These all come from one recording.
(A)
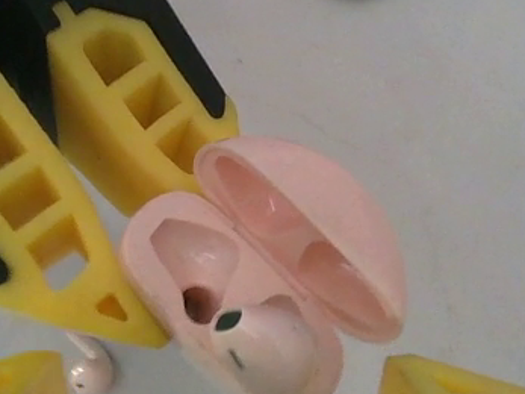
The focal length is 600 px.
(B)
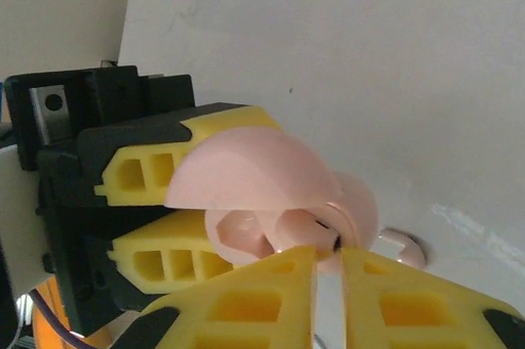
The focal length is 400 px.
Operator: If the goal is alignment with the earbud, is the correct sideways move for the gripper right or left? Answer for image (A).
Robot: left
